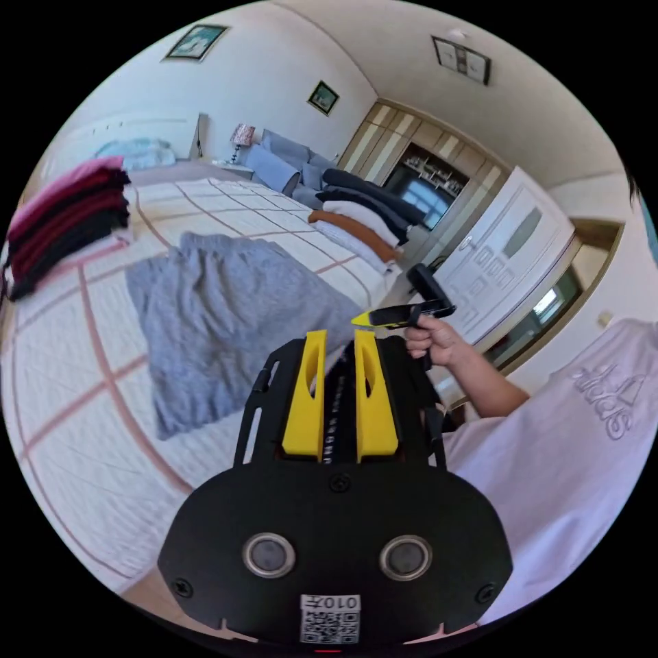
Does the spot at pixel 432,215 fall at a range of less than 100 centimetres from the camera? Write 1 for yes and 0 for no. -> 0
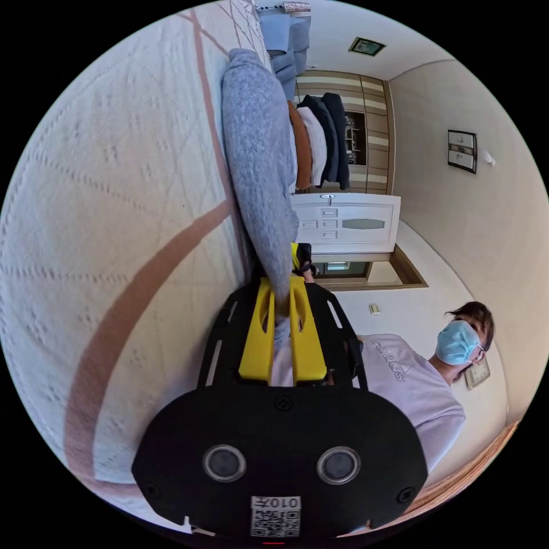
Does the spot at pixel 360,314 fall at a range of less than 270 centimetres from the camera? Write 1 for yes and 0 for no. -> 1
